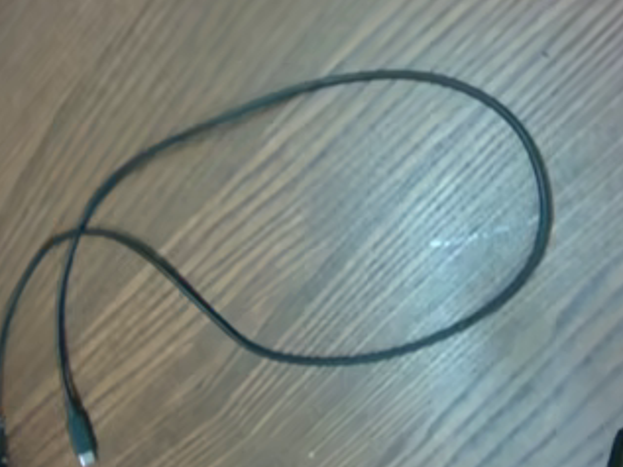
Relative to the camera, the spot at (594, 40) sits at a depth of 11.1 in.
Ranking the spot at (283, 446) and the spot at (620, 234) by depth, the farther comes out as the spot at (283, 446).
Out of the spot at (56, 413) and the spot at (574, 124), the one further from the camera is the spot at (56, 413).
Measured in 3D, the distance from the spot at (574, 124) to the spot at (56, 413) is 13.4 in.
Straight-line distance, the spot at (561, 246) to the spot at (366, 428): 5.1 in.
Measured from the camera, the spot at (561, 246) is 11.3 in away.
